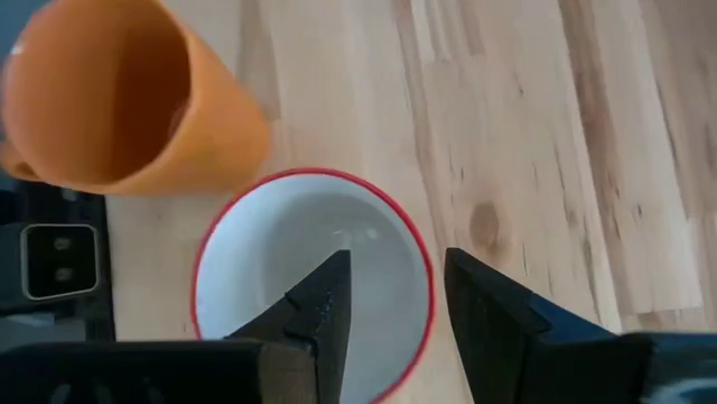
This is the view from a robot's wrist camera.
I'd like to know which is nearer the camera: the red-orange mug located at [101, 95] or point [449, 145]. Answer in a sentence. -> Between point [449, 145] and the red-orange mug located at [101, 95], the nearer to the camera turns out to be the red-orange mug located at [101, 95].
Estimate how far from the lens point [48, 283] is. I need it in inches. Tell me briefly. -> In camera coordinates, point [48, 283] has a depth of 8.1 inches.
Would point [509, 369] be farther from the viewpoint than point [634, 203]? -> no
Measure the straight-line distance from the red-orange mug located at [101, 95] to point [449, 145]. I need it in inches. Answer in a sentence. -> Point [449, 145] lies at a distance from the red-orange mug located at [101, 95] of about 7.4 inches.
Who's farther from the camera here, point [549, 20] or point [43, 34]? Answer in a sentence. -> In this photo, of point [549, 20] and point [43, 34], the more distant one is point [549, 20].
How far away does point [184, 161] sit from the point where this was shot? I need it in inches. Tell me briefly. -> In camera coordinates, point [184, 161] has a depth of 6.1 inches.
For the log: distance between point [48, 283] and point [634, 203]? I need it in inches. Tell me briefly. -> The distance from point [48, 283] to point [634, 203] is 13.4 inches.
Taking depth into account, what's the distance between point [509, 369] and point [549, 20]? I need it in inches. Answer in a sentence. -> The actual distance between point [509, 369] and point [549, 20] is close to 8.9 inches.
